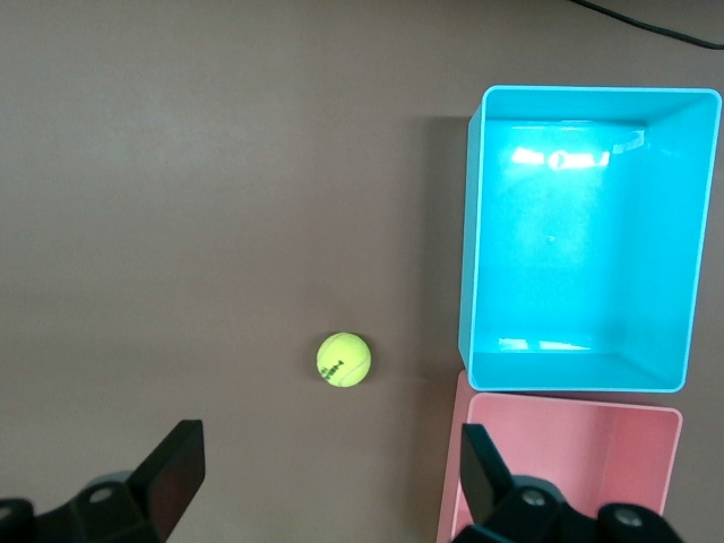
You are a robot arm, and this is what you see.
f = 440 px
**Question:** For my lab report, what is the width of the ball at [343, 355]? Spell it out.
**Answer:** Sixty-two millimetres

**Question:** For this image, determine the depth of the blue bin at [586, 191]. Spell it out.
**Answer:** Five hundred twenty-three millimetres

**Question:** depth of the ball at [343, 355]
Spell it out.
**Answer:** Five hundred three millimetres

